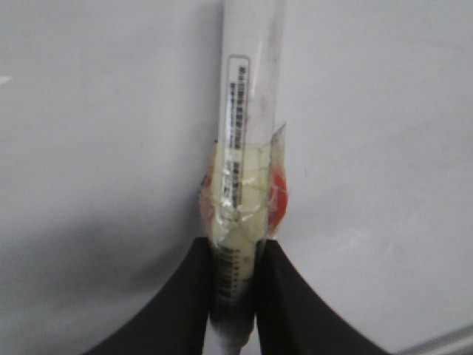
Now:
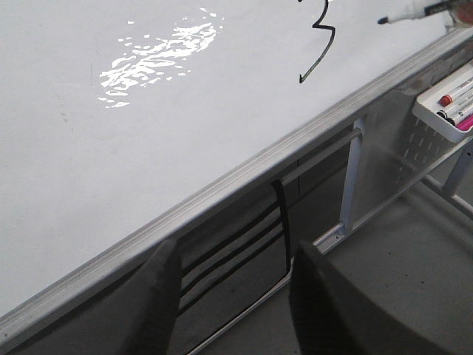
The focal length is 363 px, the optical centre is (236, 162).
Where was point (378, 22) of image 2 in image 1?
out of view
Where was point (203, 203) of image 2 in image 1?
out of view
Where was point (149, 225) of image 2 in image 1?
out of view
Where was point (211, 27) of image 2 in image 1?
out of view
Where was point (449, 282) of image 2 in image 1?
out of view
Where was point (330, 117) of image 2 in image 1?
out of view
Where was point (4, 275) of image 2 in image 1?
out of view
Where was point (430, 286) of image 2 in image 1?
out of view
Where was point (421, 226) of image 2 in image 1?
out of view
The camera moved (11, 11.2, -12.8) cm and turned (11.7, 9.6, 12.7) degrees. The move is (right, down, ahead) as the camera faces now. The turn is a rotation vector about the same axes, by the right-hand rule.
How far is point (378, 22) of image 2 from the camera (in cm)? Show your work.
In image 1: out of view, so can't triangulate
Depth by eye ≈ 35.7 cm
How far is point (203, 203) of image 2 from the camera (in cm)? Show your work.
In image 1: out of view, so can't triangulate
Depth by eye ≈ 32.0 cm
